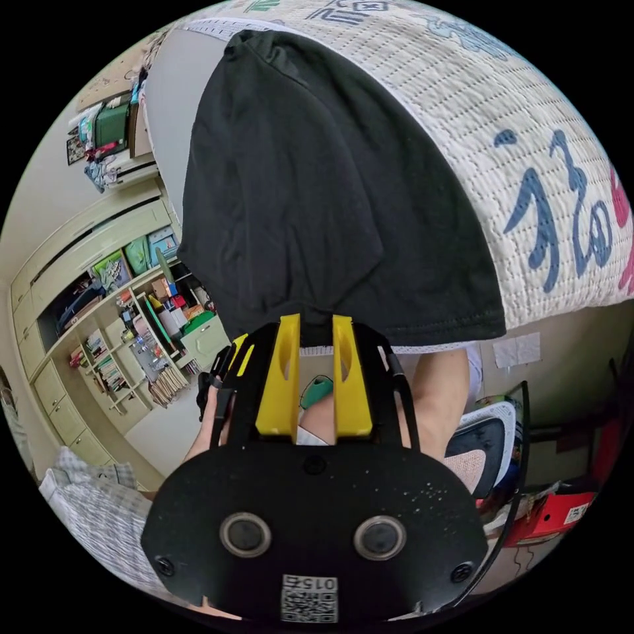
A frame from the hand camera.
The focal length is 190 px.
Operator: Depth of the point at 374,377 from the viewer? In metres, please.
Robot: 0.08
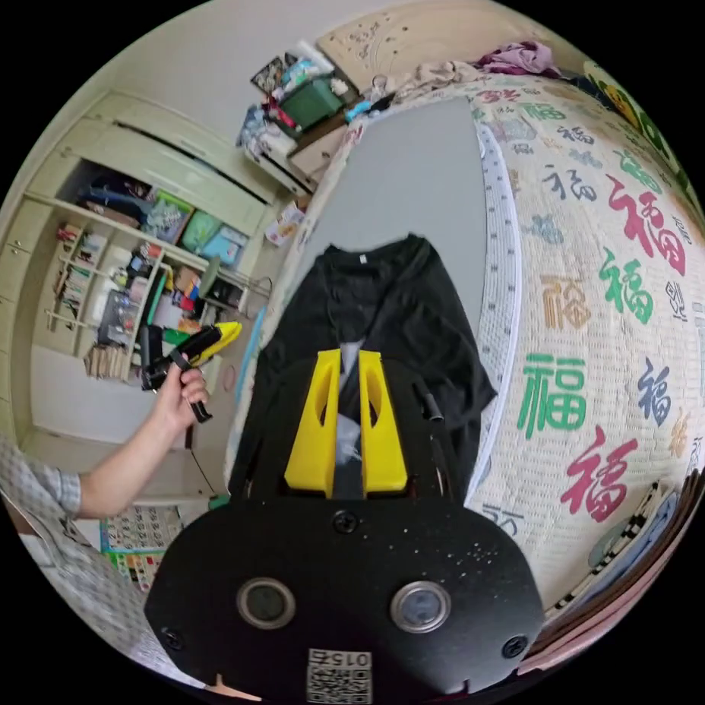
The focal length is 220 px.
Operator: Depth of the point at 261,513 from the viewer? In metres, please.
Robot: 0.04
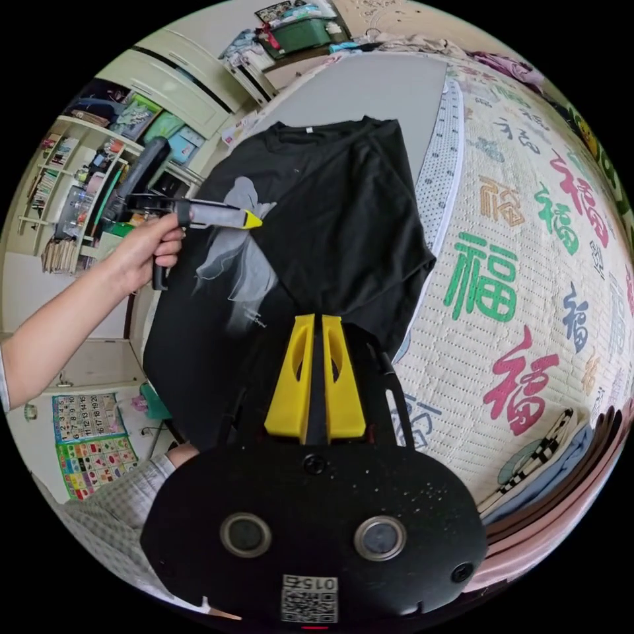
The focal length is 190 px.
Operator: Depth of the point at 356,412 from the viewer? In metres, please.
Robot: 0.06
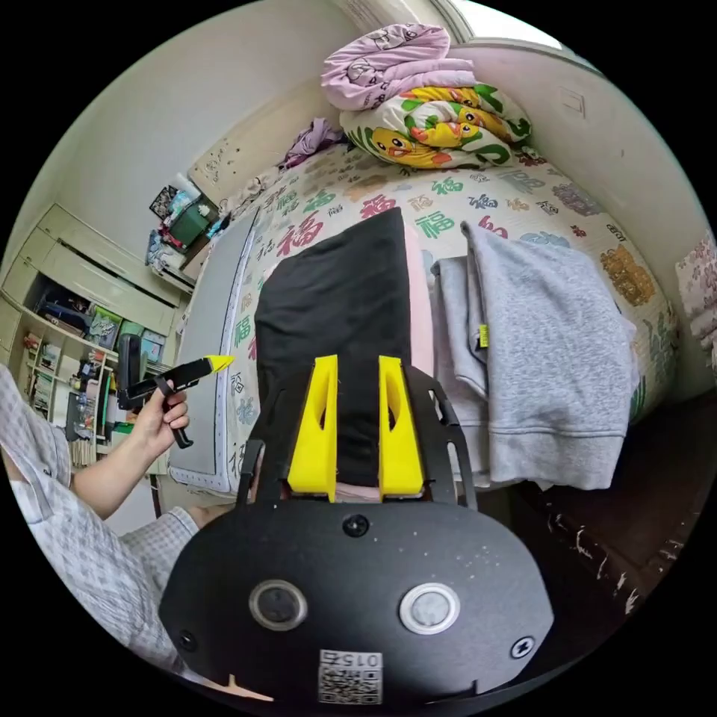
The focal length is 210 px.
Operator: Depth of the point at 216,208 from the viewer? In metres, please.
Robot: 1.53
